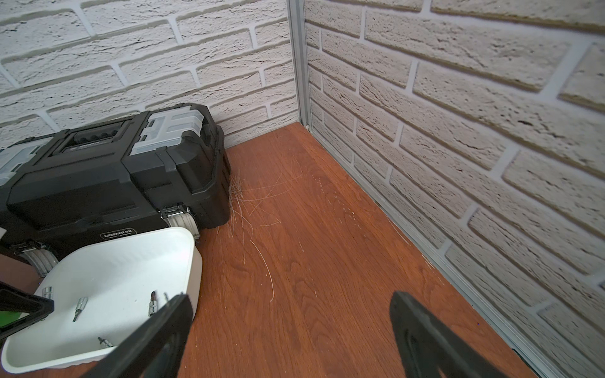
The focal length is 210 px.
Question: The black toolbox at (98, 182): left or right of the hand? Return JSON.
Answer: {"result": "left"}

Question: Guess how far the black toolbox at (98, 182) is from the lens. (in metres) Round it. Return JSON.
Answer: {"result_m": 0.32}

